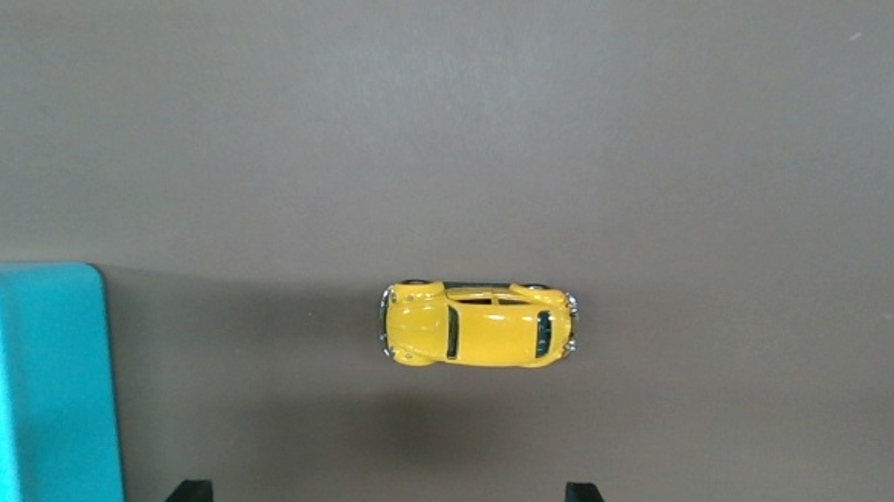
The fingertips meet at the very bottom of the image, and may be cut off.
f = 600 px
The teal bin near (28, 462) sits 8 inches from the gripper's fingertips.
Compared with the jaws, the yellow beetle car is off to the right.
In the gripper's forward direction, the gap from the tips to the yellow beetle car measures 6 inches.
